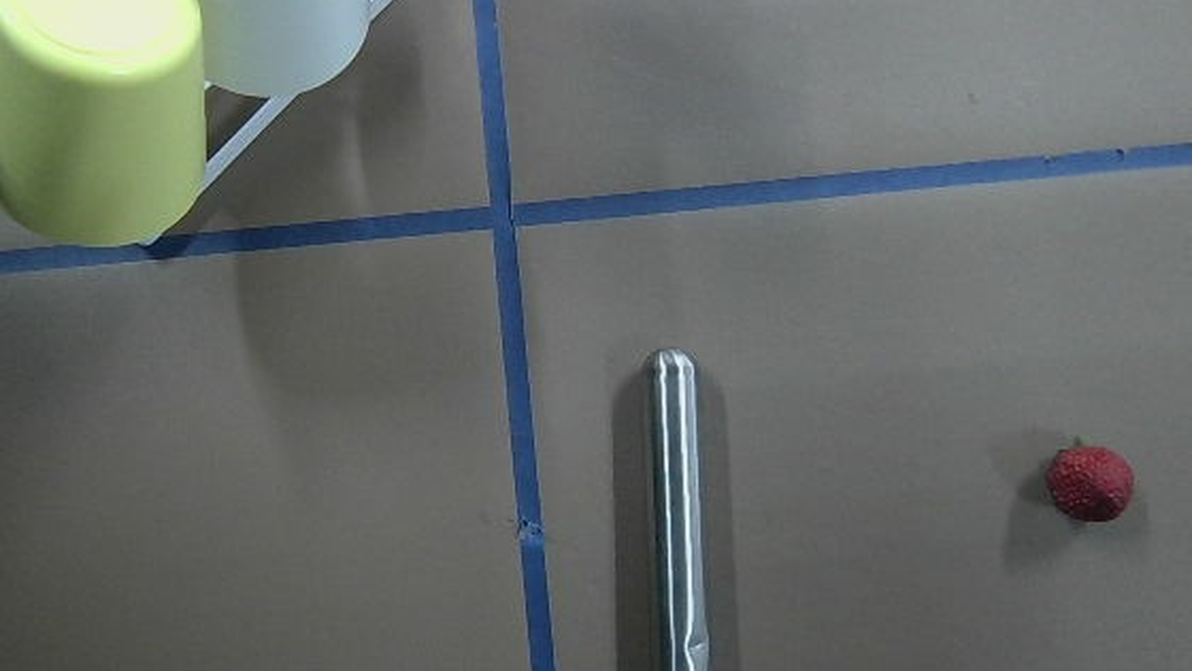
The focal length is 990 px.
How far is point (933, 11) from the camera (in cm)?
42.5
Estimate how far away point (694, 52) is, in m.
0.426
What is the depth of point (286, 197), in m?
0.425
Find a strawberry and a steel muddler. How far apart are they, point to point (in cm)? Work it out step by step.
Strawberry: at (1088, 480), depth ≈ 38.4 cm
Steel muddler: at (675, 563), depth ≈ 39.4 cm
Offset across the image ≈ 16.3 cm
Depth offset = 39.4 − 38.4 = 1.0 cm
Total distance = √(offset across the image² + depth offset²) = √(16.3² + 1.0²) = 16.3 cm
